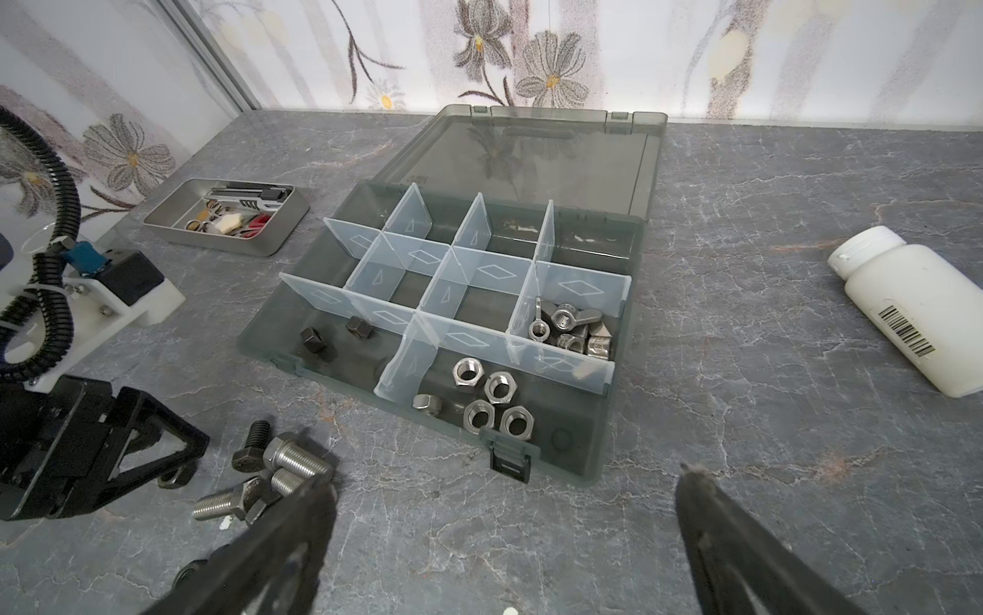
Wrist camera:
What's the forward offset of the black hex nut @ 360,327 from the fingertips along the tool axis? Measure in mm. Leave out the unit. 205
In this picture, how far from the camera is the white bottle? Measure in mm. Leave out the unit. 243
is it lined up with the dark grey organizer box @ 448,276 within 20 millimeters or not
Reply YES or NO. NO
